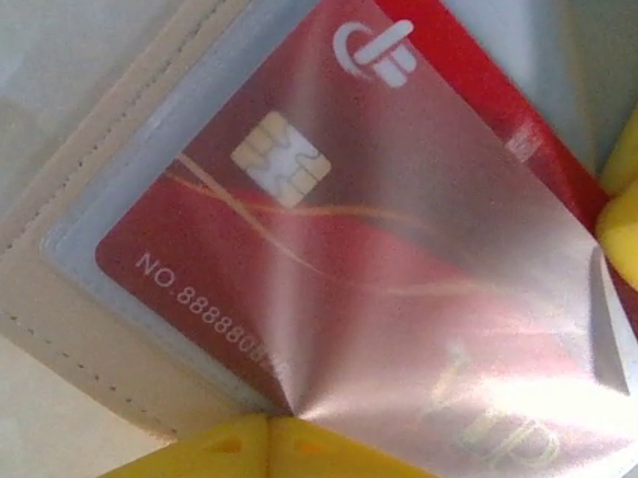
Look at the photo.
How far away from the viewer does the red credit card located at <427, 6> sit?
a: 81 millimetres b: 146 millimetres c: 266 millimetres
a
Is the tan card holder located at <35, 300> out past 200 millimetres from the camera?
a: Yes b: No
b
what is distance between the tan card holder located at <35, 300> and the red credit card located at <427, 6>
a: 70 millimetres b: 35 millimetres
a
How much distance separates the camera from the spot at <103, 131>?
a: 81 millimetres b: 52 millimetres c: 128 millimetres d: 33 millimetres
a
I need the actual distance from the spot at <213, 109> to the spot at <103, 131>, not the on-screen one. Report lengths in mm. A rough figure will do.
16 millimetres
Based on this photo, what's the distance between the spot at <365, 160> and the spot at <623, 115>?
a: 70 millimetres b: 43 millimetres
b
